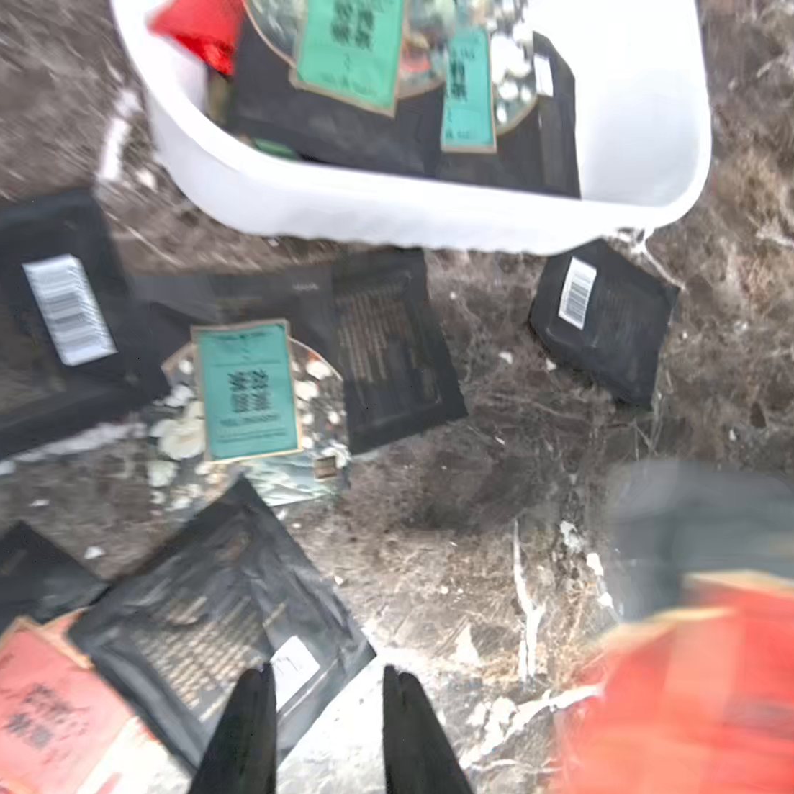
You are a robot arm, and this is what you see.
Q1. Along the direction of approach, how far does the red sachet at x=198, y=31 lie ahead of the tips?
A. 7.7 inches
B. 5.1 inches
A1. B

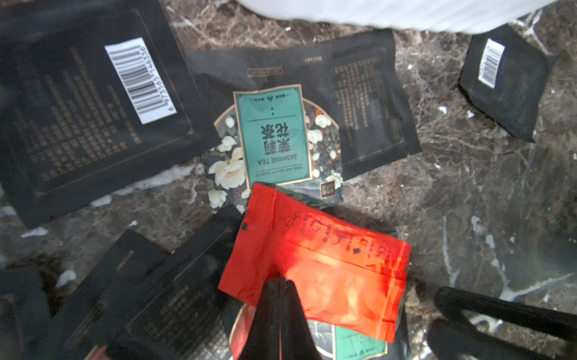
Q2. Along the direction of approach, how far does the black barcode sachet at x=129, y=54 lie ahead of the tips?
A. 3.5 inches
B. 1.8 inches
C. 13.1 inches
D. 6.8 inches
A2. B

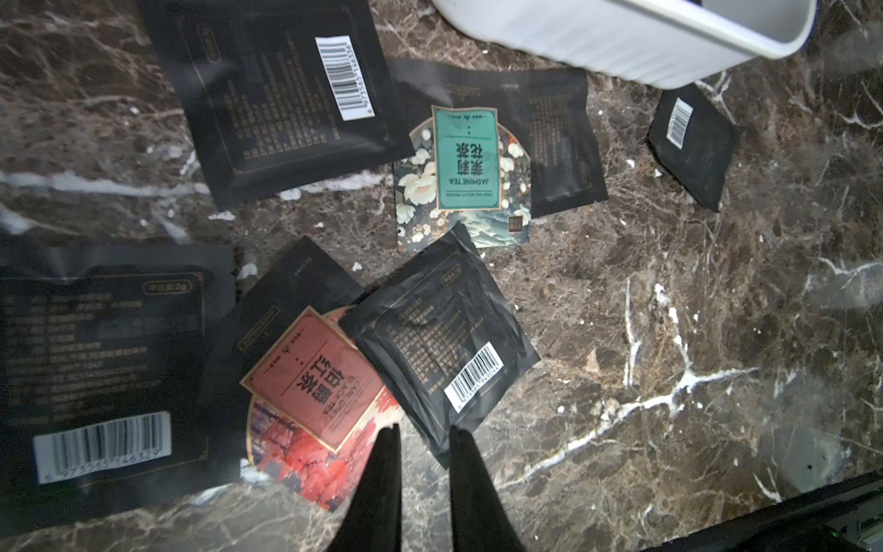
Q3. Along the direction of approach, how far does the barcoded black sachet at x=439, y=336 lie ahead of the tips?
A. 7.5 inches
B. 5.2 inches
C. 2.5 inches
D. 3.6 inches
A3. C

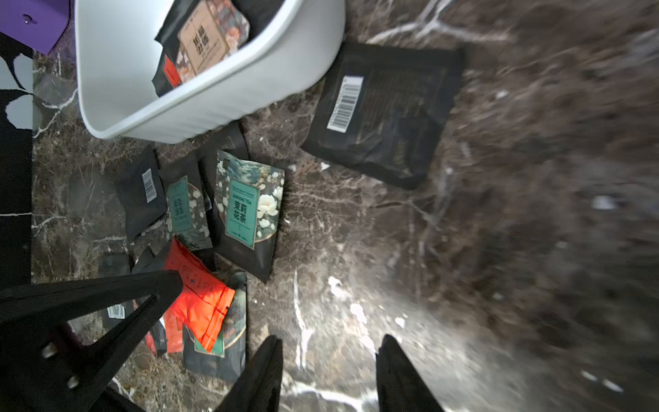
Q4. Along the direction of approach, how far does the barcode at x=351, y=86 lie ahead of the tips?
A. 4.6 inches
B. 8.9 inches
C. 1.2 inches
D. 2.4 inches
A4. A

